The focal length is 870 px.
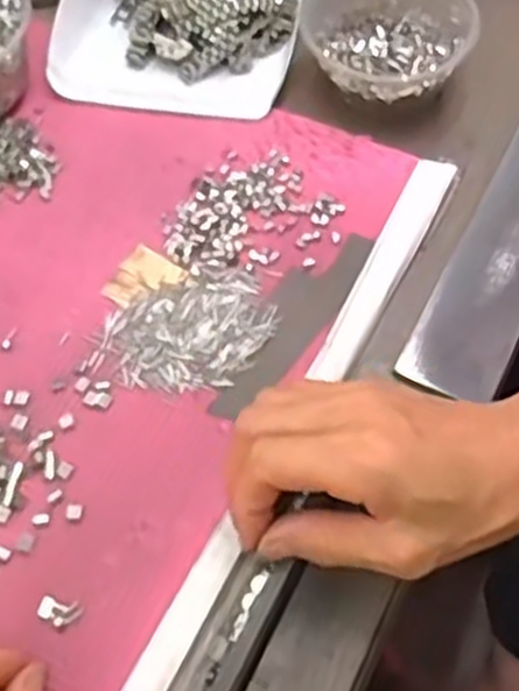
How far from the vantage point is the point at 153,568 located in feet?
1.32

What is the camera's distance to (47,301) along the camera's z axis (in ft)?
1.52

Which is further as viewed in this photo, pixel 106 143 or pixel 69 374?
pixel 106 143

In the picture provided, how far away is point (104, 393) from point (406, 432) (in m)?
0.17

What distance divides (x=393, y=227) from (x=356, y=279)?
3.7 cm

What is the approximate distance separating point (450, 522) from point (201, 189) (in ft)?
0.78

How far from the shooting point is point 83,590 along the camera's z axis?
1.306 feet

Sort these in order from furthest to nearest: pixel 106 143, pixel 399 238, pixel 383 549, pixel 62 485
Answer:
1. pixel 106 143
2. pixel 399 238
3. pixel 62 485
4. pixel 383 549

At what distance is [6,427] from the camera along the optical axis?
0.43 metres

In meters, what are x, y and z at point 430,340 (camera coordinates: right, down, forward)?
(0.086, -0.003, 0.440)

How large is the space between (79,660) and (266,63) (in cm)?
34.0

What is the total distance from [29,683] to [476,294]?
26.4 cm

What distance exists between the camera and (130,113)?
1.716ft

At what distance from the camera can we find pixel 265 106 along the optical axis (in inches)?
20.24

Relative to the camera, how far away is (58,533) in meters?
0.41

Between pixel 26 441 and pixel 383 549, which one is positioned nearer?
pixel 383 549

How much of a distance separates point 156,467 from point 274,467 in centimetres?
9.2

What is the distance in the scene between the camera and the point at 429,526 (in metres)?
0.34

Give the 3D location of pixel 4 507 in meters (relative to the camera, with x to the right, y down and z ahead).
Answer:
(-0.112, 0.068, 0.415)

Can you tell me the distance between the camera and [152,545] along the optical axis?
406 millimetres

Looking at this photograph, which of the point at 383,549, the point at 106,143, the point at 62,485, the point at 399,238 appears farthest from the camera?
the point at 106,143

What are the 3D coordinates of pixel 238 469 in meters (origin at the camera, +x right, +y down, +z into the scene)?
(-0.008, 0.046, 0.356)

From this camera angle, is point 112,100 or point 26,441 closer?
point 26,441
